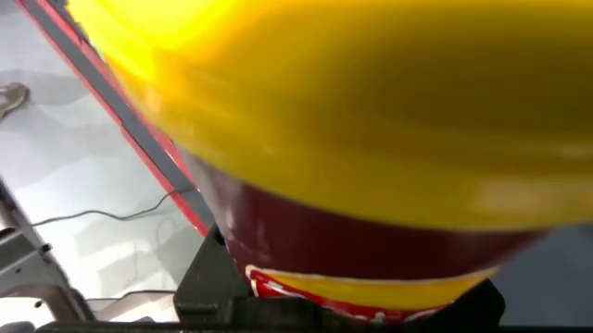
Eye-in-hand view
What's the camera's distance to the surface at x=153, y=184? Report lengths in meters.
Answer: Roughly 1.237 m
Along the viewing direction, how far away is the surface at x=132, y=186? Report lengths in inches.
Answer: Roughly 48.7 in
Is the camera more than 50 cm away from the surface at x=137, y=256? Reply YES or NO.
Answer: YES
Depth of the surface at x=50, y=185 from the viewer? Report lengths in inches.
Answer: Roughly 48.7 in
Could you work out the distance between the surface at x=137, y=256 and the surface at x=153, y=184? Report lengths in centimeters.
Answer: Roughly 28.5 cm
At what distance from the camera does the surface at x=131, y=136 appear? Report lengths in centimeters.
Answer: Roughly 126.7 cm
